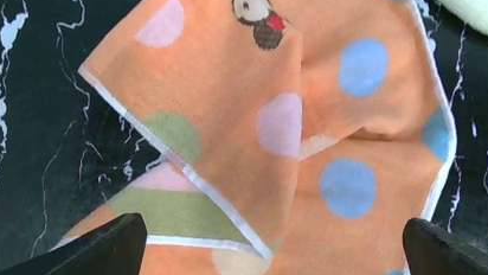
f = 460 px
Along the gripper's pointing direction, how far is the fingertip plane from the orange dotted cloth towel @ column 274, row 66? about 17.2 centimetres
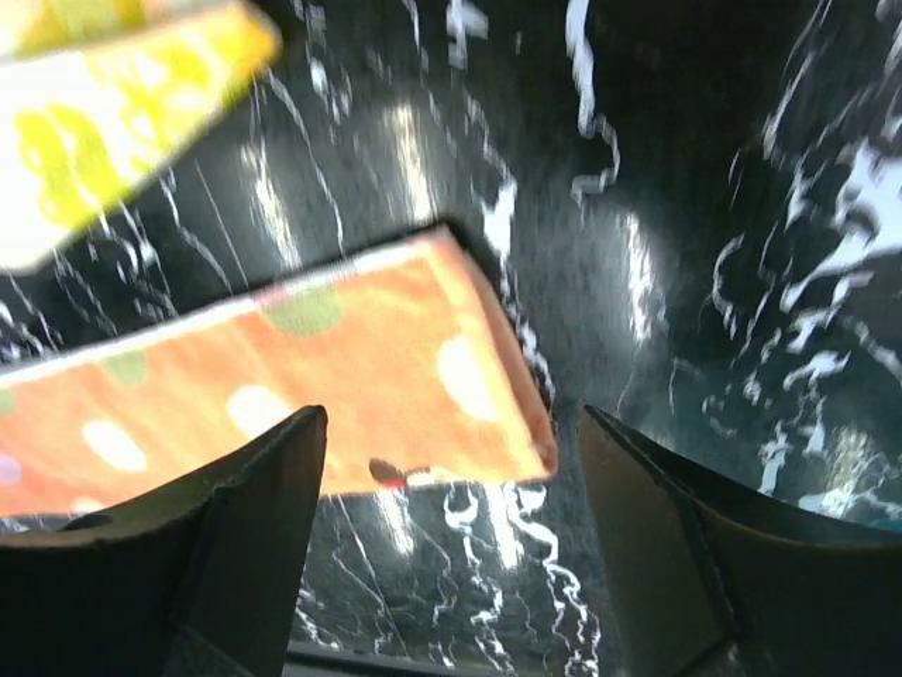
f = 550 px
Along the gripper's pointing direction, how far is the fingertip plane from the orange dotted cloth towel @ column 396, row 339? about 8.3 centimetres
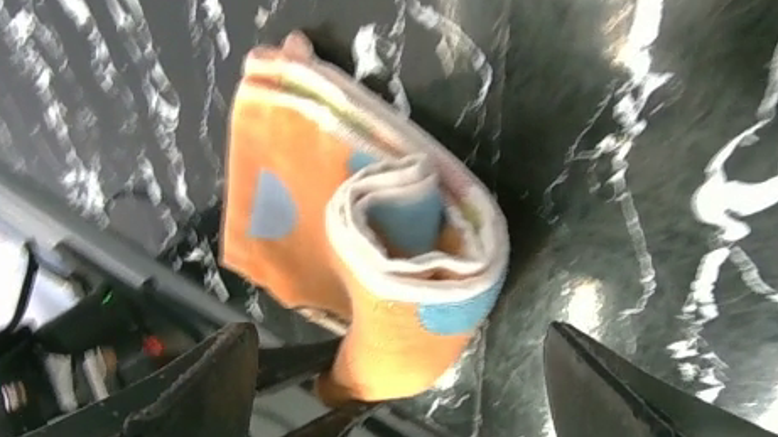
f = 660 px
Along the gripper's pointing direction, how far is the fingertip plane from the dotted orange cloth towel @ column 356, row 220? about 6.1 centimetres
